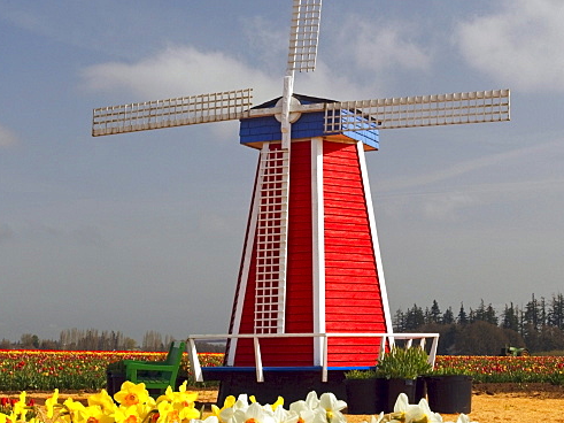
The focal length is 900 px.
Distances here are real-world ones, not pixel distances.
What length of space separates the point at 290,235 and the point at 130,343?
2609 cm

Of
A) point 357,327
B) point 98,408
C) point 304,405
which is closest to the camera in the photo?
point 304,405

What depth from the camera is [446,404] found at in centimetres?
1427

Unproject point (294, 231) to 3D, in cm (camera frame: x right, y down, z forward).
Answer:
(25, 38, 1715)

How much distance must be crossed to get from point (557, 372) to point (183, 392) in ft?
67.6

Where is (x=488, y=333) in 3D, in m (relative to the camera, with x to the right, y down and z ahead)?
(12.14, 7.18, 52.64)

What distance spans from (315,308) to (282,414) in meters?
13.5

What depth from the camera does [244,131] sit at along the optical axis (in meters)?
18.1

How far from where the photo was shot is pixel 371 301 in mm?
17238

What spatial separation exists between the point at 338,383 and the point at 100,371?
955 centimetres

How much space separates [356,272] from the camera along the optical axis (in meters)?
17.1

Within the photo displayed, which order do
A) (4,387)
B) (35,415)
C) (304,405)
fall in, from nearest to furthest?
(304,405) < (35,415) < (4,387)

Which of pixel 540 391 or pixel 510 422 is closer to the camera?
pixel 510 422

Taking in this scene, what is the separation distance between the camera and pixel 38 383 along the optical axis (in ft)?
71.8

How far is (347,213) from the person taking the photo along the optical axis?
17.3 m

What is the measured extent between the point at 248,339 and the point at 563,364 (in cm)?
1085

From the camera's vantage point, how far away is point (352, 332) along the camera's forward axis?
15.6 m

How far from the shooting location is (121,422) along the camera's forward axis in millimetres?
3252

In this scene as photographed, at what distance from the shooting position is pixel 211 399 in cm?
1909

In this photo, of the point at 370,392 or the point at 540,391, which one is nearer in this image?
the point at 370,392

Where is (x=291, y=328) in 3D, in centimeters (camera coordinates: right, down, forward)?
(18, 215, 1681)

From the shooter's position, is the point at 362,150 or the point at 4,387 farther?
the point at 4,387

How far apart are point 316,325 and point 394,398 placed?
2881 millimetres
